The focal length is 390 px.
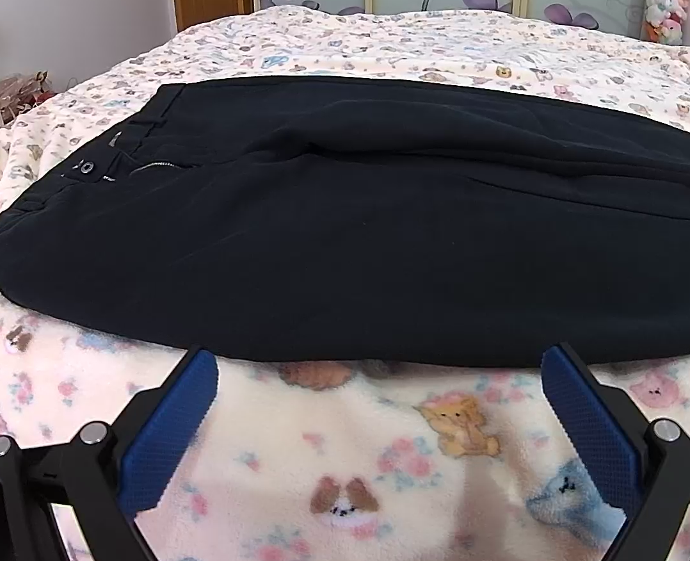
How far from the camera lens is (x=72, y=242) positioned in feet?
0.701

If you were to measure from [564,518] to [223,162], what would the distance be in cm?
31.7

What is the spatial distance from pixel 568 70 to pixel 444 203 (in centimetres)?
57.2

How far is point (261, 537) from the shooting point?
10.7 cm

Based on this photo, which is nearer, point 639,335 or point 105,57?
point 639,335

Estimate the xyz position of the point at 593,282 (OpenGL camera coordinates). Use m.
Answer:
(0.137, -0.004, -0.188)

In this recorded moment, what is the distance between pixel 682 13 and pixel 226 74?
2158mm

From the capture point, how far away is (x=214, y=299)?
0.596 feet

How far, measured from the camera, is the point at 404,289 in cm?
18.9

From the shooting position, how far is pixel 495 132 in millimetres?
279

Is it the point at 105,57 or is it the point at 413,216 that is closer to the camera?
the point at 413,216

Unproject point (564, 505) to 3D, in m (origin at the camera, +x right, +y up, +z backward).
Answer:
(0.072, -0.080, -0.104)

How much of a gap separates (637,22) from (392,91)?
2222mm

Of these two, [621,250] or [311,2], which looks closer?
[621,250]

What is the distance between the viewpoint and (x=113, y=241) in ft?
0.714

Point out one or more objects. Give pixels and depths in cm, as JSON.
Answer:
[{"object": "pink fleece blanket", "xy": [357, 494], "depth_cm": 11.7}]

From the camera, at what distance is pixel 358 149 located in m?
0.294

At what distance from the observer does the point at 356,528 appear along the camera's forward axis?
0.109m
